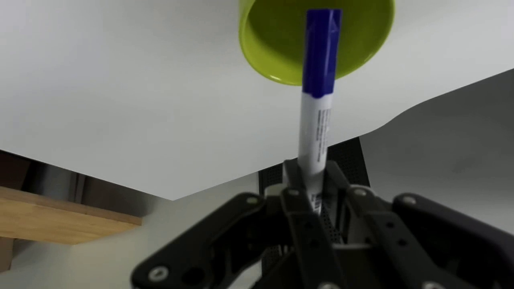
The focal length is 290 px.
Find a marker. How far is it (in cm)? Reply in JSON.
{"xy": [323, 18], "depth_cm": 11.9}
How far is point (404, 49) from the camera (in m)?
0.309
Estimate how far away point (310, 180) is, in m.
0.155
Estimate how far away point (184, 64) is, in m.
0.313
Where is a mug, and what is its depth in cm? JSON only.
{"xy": [272, 18], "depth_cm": 21.6}
